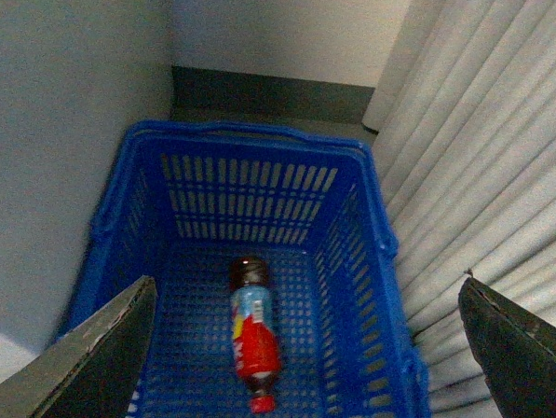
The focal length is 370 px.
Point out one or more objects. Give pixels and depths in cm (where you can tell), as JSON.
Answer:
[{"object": "blue basket", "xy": [245, 133]}, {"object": "pale curtain", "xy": [498, 167], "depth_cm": 39.7}]

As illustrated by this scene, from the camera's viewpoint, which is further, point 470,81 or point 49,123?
point 470,81

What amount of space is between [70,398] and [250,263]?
549mm

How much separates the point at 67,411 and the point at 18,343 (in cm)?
27.9

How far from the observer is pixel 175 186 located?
53.7 cm

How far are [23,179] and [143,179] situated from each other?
216 mm

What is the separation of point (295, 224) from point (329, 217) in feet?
0.23

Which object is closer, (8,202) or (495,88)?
(8,202)

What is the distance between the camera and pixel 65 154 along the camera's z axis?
0.33 meters

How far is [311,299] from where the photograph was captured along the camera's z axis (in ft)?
2.08

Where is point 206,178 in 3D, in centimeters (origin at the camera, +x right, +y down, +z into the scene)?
(-10.3, -4.3, 53.1)

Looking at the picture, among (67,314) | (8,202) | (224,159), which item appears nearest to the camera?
(8,202)

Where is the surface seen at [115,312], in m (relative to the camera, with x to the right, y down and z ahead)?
(-0.036, 0.023, 0.081)

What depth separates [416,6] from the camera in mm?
644

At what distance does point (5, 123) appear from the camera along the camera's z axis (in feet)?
0.80

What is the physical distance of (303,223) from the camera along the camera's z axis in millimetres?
626

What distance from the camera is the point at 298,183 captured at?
553mm

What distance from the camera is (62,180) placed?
1.068 ft
